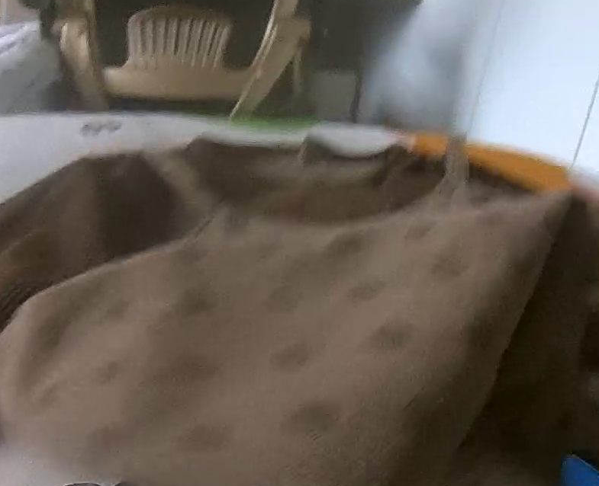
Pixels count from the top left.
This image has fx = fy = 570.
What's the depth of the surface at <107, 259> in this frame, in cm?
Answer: 25.2 centimetres.
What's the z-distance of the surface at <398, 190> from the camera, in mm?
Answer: 318 millimetres.
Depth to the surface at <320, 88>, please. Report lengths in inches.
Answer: 76.6 inches.
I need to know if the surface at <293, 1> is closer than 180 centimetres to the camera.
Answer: Yes.
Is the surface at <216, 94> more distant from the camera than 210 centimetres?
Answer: No.
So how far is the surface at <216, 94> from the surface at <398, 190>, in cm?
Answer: 83.0 centimetres.
